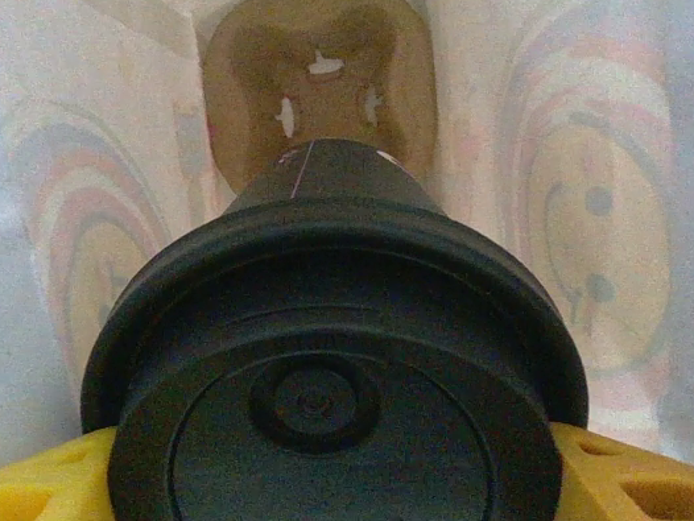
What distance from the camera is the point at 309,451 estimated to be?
7.3 centimetres

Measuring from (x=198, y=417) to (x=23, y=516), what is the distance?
0.028 meters

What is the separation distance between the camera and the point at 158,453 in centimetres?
7.1

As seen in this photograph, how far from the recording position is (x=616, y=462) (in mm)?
76

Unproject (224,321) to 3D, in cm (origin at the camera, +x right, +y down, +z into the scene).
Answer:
(-1.6, 0.8, 6.7)

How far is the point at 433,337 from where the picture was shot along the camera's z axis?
0.066m

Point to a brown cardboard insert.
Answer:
[318,65]

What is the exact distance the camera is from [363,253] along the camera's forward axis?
7.4cm

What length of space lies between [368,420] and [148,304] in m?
0.036

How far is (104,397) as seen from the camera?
0.270 ft

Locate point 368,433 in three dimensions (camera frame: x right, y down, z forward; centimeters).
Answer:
(0.3, 2.4, 7.2)

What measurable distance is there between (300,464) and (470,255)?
0.039 meters

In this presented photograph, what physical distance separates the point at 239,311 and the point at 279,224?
13 millimetres

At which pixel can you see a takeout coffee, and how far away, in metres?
(334, 342), 0.064 metres

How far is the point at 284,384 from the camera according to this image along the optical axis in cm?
7.0

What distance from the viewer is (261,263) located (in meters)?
0.074
